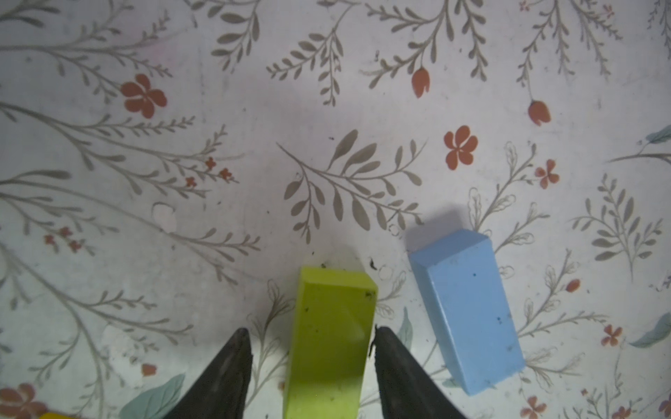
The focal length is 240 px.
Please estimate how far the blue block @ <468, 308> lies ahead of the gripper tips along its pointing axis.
0.6 cm along the approach axis.
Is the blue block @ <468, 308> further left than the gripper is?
No.
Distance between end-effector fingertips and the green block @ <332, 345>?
It's 0.8 cm.
